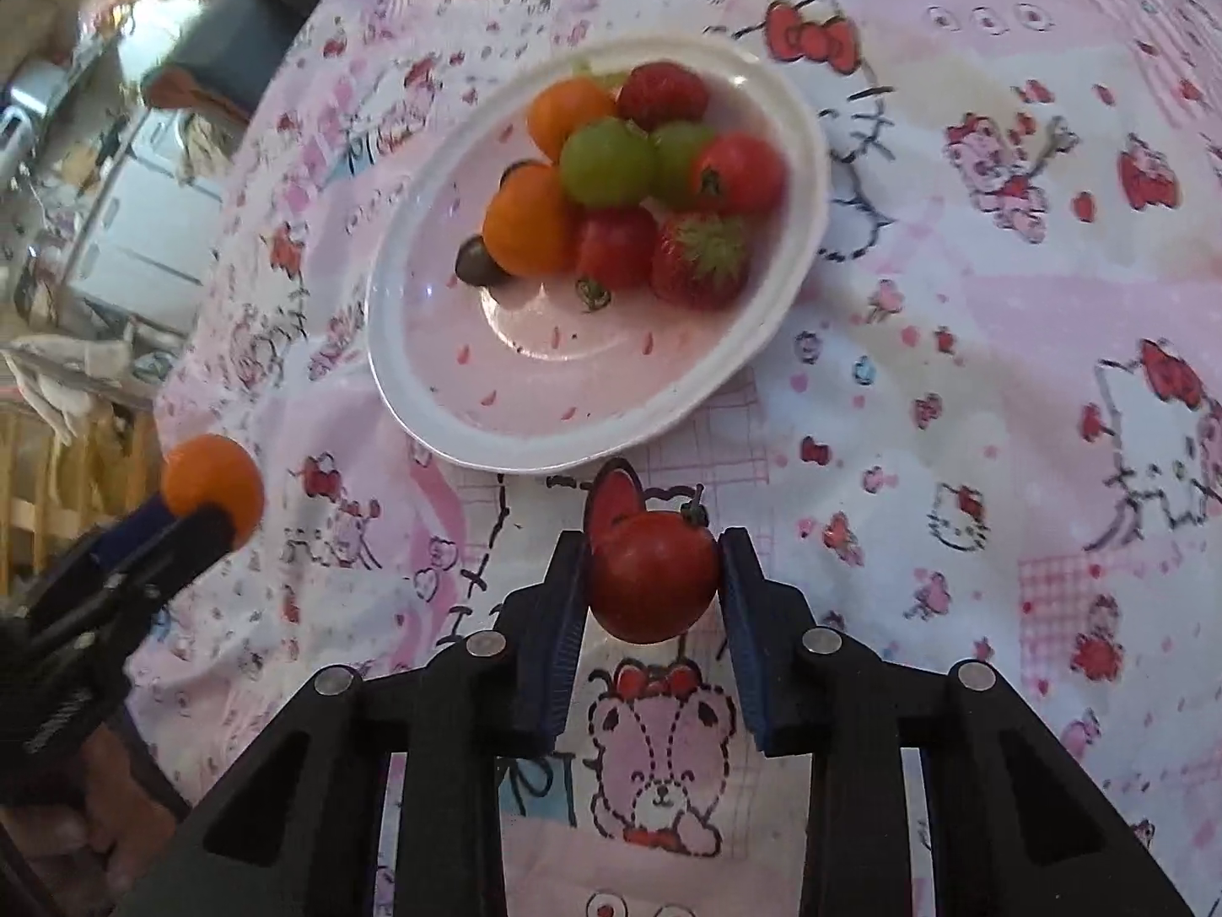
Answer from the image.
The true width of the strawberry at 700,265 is 1.1in.
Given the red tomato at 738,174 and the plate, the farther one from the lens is the plate.
